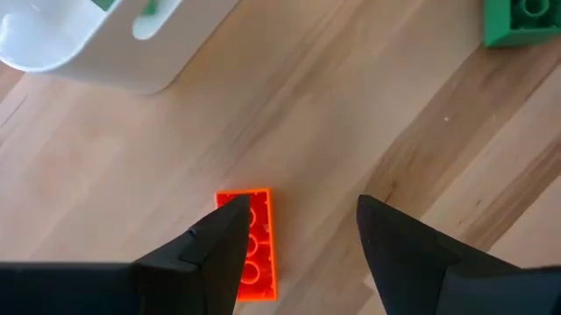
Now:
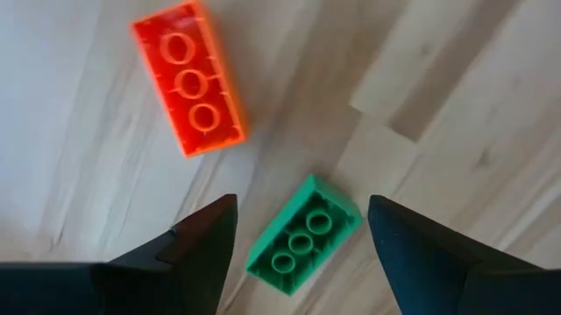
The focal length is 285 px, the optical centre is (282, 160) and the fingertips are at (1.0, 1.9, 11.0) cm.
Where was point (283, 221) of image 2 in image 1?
out of view
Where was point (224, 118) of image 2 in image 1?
[264, 276]
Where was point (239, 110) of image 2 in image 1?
[276, 270]
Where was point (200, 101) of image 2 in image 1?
[248, 258]
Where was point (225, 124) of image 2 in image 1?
[263, 281]
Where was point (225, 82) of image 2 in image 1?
[272, 250]
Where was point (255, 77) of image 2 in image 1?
[295, 241]
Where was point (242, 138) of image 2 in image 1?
[275, 297]
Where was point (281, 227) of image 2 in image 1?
out of view
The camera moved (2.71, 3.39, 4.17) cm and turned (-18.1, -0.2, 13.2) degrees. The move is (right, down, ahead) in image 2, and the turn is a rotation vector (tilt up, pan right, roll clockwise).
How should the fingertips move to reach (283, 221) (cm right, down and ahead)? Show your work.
In image 1: out of view, so can't triangulate
Estimated depth ≈ 15.0 cm
Right of the camera = (x − centre x) × depth ÷ focal length = (283 − 282) × 15.0 ÷ 285 = 0.1 cm
Down from the camera = (y − centre y) × depth ÷ focal length = (221 − 160) × 15.0 ÷ 285 = 3.2 cm
From the fingertips = (right, down, depth) − fingertips = (0.1, 3.2, 15.0) − (1.0, 1.9, 11.0) = (-0.9, 1.3, 4.0) cm
Would the fingertips close on that exact spot? no
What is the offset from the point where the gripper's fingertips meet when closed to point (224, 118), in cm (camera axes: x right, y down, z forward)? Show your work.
In image 1: (264, 276)
Lens distortion: small
With the camera's turn undone = (264, 276) rotated by (18.1, 0.2, -13.2) degrees = (281, 182)
Parallax in y = 182 − 118 = 64 px
Pixels from centre = 182 − 160 = 22 px
Depth = (focal length × move down − pixels from centre × move ahead) ÷ parallax = (285 × 3.39 − 22 × 4.17) ÷ 64 = (966.15 − 91.74) ÷ 64 = 874.41 ÷ 64 = 13.7 cm
Right of the camera = (x − centre x) × depth ÷ focal length = (224 − 282) × 13.7 ÷ 285 = -2.8 cm
Down from the camera = (y − centre y) × depth ÷ focal length = (118 − 160) × 13.7 ÷ 285 = -2.0 cm
From the fingertips = (right, down, depth) − fingertips = (-2.8, -2.0, 13.7) − (1.0, 1.9, 11.0) = (-3.8, -3.9, 2.7) cm
Would the fingertips close on that exact spot? no
